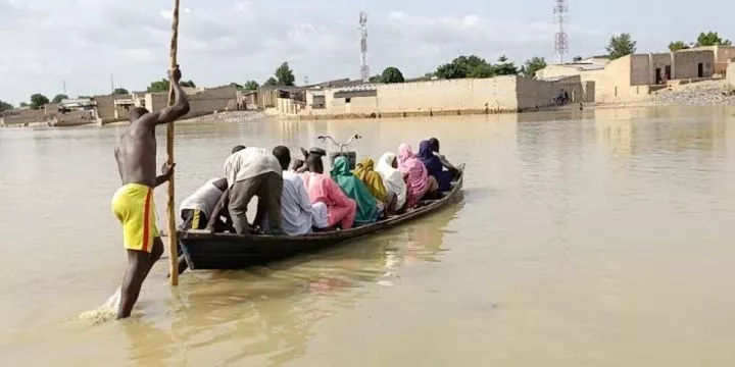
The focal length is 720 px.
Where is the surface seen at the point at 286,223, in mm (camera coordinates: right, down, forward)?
(-830, 413, 7344)

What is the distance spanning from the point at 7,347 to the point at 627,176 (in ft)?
34.8

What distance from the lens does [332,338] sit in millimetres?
5168

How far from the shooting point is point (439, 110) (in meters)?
47.0

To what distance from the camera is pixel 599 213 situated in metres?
9.50

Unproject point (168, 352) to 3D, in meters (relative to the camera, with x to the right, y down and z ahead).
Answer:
(-1.38, 1.18, 5.00)

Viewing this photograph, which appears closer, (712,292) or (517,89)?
(712,292)

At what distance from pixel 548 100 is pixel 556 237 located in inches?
1663

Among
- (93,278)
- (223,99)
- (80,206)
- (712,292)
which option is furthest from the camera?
(223,99)

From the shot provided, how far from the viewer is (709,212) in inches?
362

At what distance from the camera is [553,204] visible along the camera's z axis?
10.4m

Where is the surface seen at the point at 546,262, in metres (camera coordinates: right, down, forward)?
(1.77, 0.78, 7.07)

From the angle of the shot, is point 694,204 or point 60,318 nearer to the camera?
point 60,318

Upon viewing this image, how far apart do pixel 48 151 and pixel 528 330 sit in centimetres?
2896

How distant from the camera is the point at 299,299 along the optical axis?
6.15 metres

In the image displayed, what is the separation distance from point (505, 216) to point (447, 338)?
4871 mm

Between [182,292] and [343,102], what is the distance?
46.4 m

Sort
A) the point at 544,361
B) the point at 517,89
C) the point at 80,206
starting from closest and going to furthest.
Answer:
the point at 544,361 → the point at 80,206 → the point at 517,89

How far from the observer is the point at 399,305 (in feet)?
19.3

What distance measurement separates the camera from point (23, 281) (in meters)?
7.23

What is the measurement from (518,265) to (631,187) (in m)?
5.43

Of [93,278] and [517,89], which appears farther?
[517,89]

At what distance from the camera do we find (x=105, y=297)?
6531 mm
